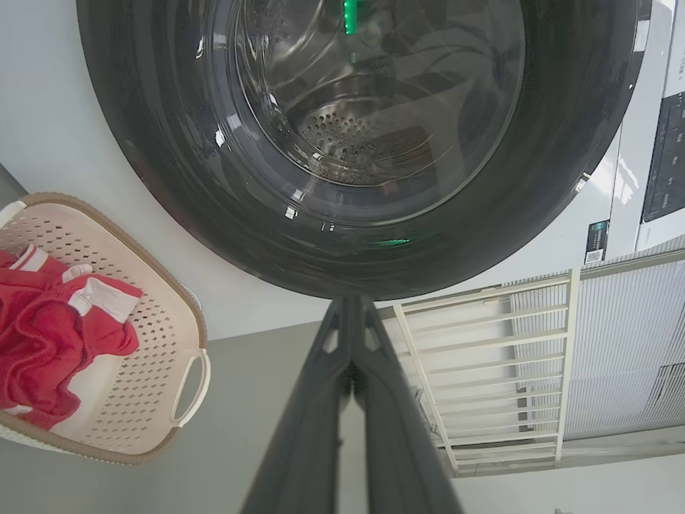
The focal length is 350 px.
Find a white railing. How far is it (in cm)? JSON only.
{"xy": [501, 357], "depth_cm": 179.1}
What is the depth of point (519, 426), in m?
2.11
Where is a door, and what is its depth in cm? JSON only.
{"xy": [180, 165], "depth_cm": 40.7}
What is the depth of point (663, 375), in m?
1.91
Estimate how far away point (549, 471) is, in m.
2.18
